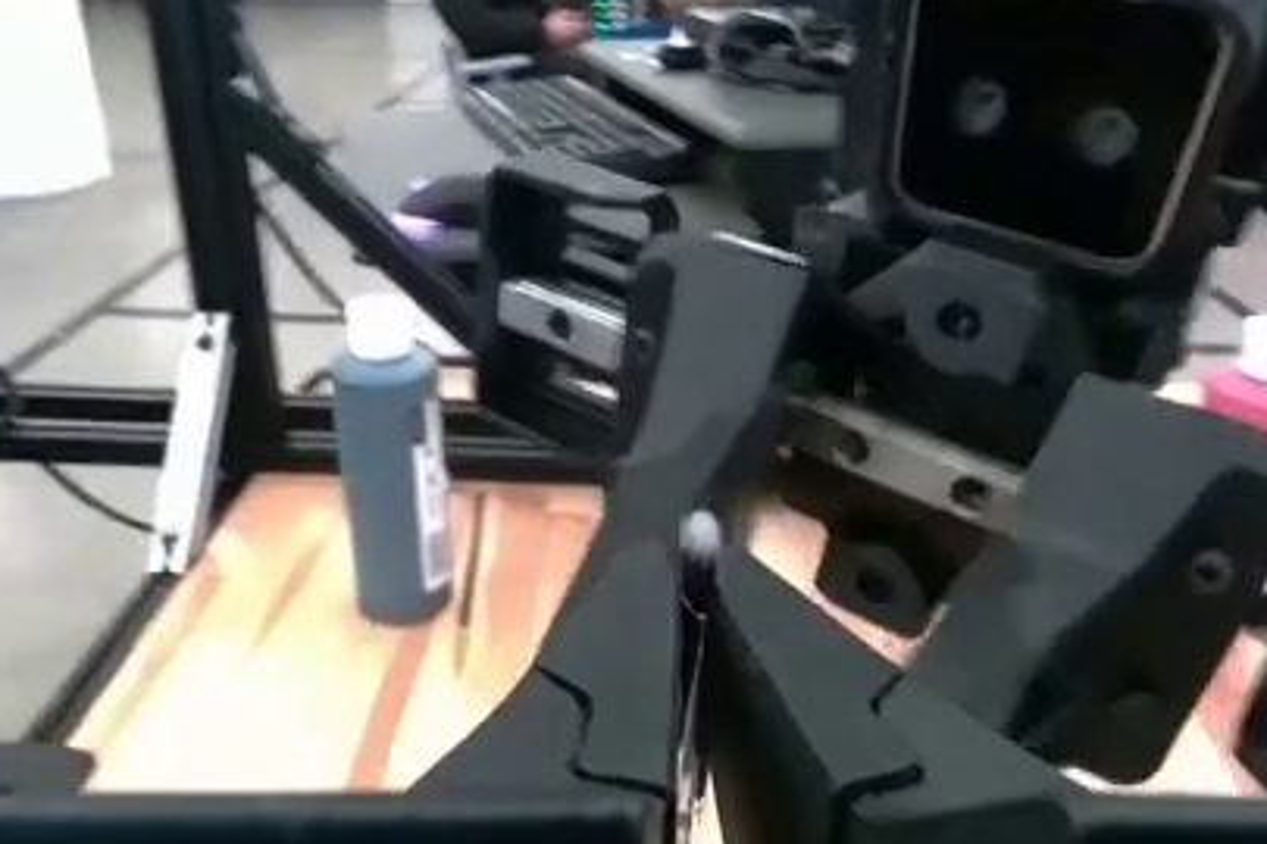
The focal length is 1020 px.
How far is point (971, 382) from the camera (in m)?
0.16
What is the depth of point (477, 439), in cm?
65.1
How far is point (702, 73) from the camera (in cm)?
115.8
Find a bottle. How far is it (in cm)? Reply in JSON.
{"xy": [386, 367], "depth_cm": 45.7}
